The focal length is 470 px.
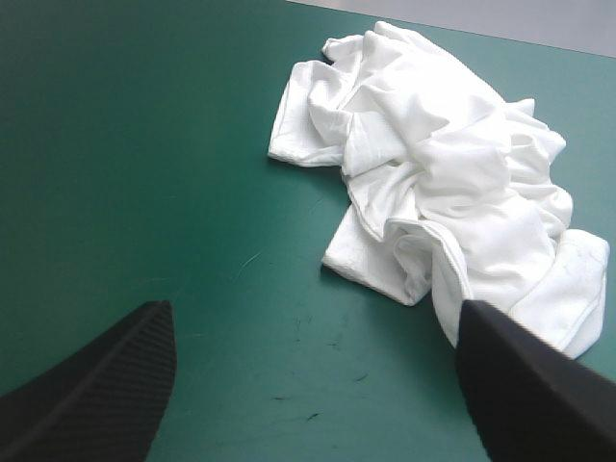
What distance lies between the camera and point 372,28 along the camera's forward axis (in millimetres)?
628

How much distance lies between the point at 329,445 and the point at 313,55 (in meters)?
0.434

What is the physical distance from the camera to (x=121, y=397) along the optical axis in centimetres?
9.3

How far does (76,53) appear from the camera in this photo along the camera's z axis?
1.654 ft

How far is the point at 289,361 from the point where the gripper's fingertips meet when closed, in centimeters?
14.5

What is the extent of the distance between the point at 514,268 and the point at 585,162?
0.218m

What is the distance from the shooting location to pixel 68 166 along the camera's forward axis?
1.191ft

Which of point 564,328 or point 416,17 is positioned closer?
point 564,328

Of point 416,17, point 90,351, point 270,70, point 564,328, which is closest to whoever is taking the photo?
point 90,351

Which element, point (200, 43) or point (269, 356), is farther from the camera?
point (200, 43)

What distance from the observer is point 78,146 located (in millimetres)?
384

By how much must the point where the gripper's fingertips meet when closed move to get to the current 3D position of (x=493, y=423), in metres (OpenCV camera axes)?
(0.038, 0.013, -0.021)

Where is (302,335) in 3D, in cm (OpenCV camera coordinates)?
(-0.2, 7.2, 27.0)

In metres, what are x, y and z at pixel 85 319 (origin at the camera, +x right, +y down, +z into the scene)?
(-0.123, 0.061, 0.266)

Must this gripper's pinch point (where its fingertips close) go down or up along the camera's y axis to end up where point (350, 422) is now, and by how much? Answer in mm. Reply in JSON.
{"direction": "down", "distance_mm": 73}

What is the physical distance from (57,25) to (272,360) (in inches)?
19.41

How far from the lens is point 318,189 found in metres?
0.367

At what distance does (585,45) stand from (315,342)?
59.5 centimetres

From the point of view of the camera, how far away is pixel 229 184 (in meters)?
0.364

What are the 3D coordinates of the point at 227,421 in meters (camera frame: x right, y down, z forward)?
(-0.038, 0.103, 0.231)

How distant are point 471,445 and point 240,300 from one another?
0.469 ft

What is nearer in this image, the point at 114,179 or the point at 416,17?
the point at 114,179

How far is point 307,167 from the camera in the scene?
0.388 m

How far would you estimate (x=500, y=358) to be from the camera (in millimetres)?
97

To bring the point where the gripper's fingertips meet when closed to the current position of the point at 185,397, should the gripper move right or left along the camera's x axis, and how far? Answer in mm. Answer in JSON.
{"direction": "left", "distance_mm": 62}

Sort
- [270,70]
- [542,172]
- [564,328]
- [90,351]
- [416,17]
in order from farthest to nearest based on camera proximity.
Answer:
[416,17], [270,70], [542,172], [564,328], [90,351]

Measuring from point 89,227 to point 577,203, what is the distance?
364mm
